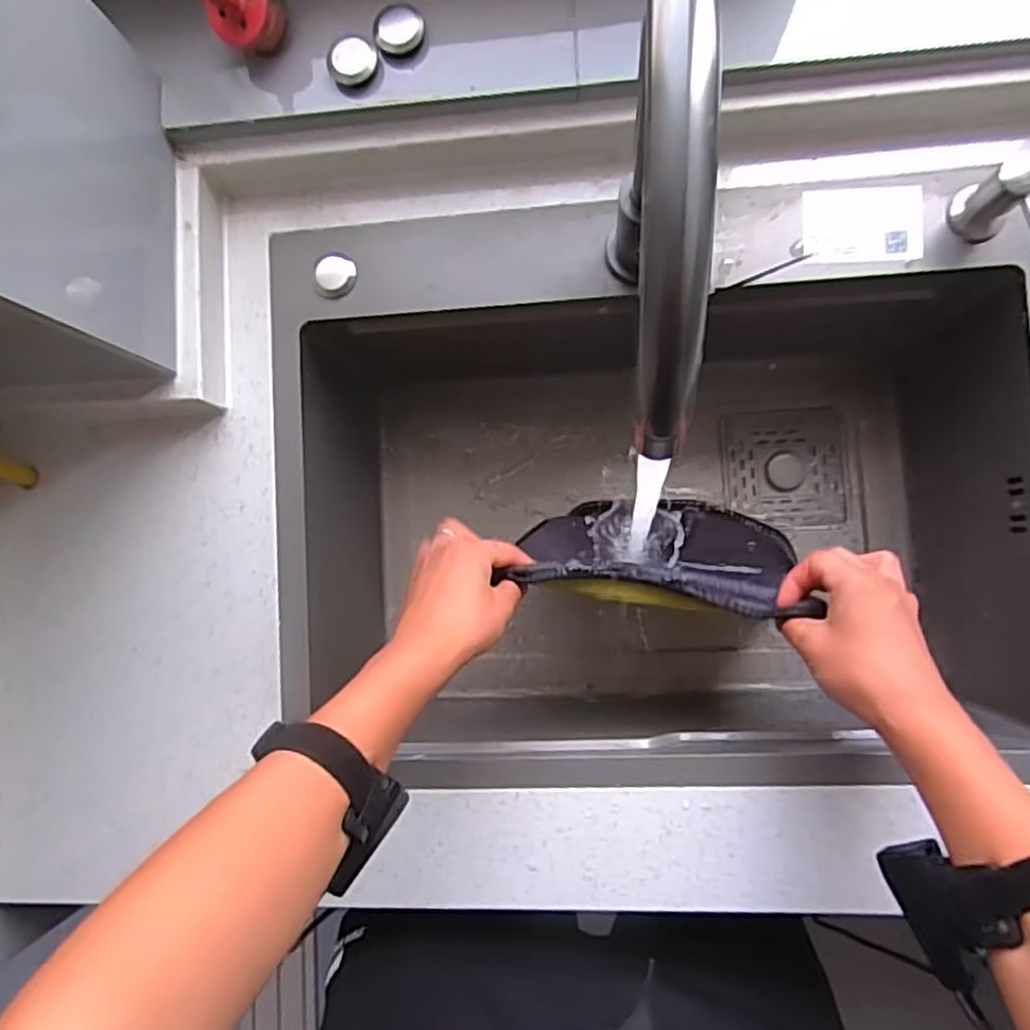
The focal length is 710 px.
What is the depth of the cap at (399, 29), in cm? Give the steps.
Endpoints: (399, 4), (399, 59)
Physical span: about 3.9 cm
Span in the image = 59 - 4 = 55 px
Distance from the camera = focal length * physical span / span in the image = 710 * 3.9 / 55 = 50.3 cm
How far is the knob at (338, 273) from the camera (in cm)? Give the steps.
Endpoints: (335, 254), (335, 299)
Physical span: about 3.6 cm
Span in the image = 299 - 254 = 45 px
Distance from the camera = focal length * physical span / span in the image = 710 * 3.6 / 45 = 56.8 cm
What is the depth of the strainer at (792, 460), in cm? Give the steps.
Endpoints: (721, 468), (846, 468)
Physical span: about 13.1 cm
Span in the image = 846 - 721 = 125 px
Distance from the camera = focal length * physical span / span in the image = 710 * 13.1 / 125 = 74.4 cm
